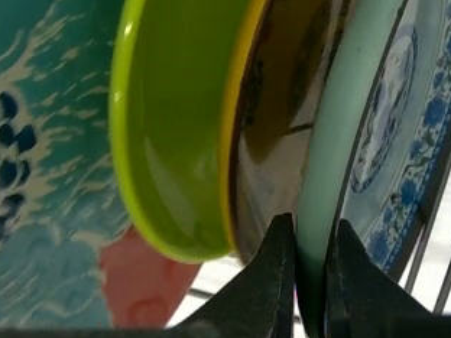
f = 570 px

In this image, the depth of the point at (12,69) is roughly 13.2 cm.
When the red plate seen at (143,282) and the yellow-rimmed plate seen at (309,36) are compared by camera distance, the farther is the red plate.
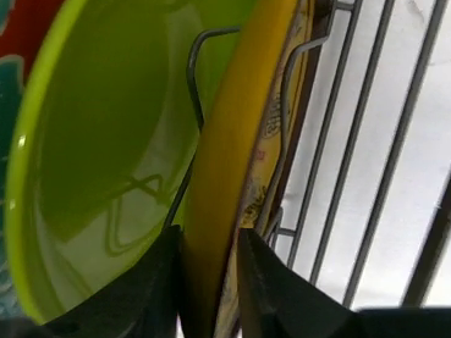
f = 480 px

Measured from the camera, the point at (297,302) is 8.8 cm away.
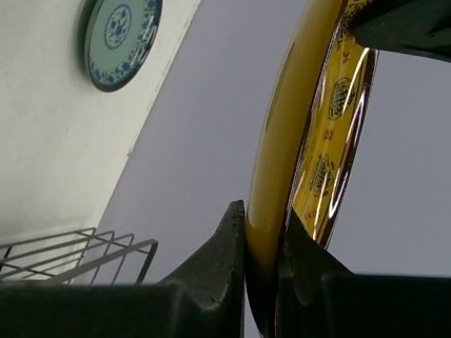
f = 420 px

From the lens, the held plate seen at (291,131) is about 10.0 cm away.
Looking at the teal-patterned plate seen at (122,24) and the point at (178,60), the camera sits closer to the teal-patterned plate seen at (122,24).
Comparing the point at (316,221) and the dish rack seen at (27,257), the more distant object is the dish rack seen at (27,257).
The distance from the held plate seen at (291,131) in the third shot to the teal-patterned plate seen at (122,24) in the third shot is 43.4 cm.
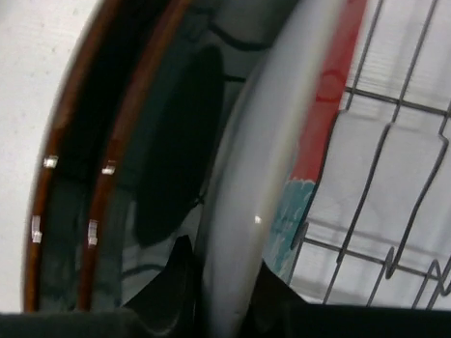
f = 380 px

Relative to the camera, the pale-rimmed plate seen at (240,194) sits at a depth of 9.6 cm.
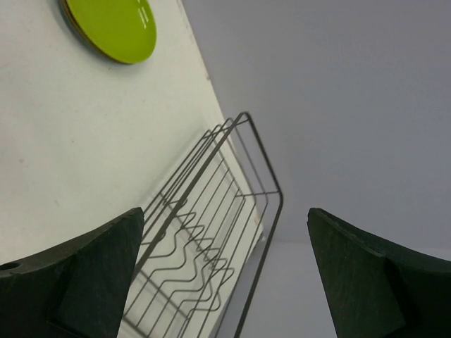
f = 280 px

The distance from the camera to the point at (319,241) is 13.2 cm.
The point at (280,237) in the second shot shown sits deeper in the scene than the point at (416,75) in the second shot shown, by 3.6 cm.
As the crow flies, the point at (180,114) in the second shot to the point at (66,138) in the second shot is 6.4 cm.
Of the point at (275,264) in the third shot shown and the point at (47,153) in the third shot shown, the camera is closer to the point at (275,264) in the third shot shown.
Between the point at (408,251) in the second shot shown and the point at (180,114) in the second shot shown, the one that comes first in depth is the point at (180,114) in the second shot shown.
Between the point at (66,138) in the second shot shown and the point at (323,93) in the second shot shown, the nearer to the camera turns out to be the point at (66,138) in the second shot shown.
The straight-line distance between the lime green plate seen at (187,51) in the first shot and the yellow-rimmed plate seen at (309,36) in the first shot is 3.8 cm.
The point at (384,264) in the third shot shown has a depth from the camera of 64.0 cm.
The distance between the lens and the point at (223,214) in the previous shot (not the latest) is 9.8 cm.
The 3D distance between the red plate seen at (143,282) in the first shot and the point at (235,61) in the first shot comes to 10.4 cm.
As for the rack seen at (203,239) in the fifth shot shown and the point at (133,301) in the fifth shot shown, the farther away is the rack seen at (203,239) in the fifth shot shown.
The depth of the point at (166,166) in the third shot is 69.4 cm.
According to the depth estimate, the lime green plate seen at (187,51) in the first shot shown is 14.5 cm from the camera.
